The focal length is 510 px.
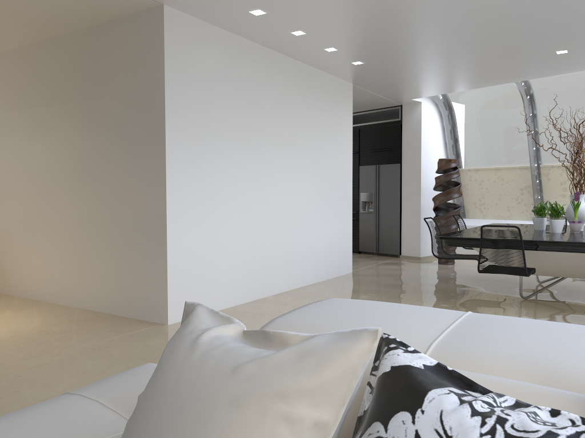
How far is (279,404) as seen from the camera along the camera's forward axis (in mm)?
785

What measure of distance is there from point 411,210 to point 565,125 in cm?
291

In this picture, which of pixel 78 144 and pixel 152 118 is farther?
pixel 78 144

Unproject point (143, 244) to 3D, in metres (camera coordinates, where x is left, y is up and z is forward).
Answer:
(1.41, -0.25, 4.79)

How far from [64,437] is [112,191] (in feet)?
12.5

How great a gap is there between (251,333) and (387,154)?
9.12 m

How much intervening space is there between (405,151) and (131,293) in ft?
20.4

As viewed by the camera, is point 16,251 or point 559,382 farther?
point 16,251

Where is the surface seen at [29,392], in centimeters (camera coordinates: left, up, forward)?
(159, -105, 306)

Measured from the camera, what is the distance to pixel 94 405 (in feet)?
5.53

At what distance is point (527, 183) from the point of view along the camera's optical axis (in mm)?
9131

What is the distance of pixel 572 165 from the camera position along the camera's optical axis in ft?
19.4

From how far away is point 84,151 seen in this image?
5228 millimetres

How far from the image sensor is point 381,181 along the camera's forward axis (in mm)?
9930

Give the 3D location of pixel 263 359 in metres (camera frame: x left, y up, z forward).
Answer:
(0.05, -0.24, 0.86)

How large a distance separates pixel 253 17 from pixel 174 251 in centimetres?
236

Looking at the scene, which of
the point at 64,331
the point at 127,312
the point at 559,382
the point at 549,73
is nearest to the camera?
the point at 559,382

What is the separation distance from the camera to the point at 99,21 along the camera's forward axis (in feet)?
16.3

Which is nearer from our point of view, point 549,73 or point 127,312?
point 127,312

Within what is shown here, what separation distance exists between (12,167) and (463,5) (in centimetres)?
521

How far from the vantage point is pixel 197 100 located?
16.1 ft

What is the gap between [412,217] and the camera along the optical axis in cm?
946

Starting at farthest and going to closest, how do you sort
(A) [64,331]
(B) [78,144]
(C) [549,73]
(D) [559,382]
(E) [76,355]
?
(C) [549,73]
(B) [78,144]
(A) [64,331]
(E) [76,355]
(D) [559,382]
